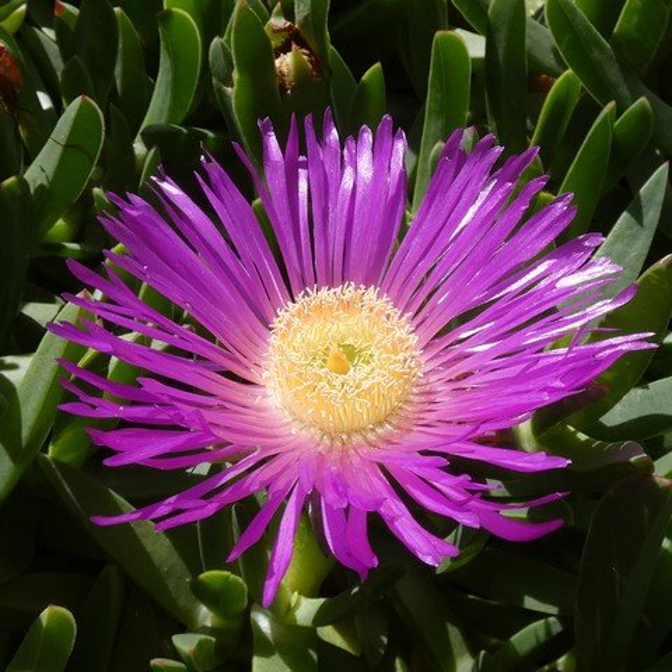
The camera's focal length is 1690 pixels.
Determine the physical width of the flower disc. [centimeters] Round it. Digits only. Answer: 2
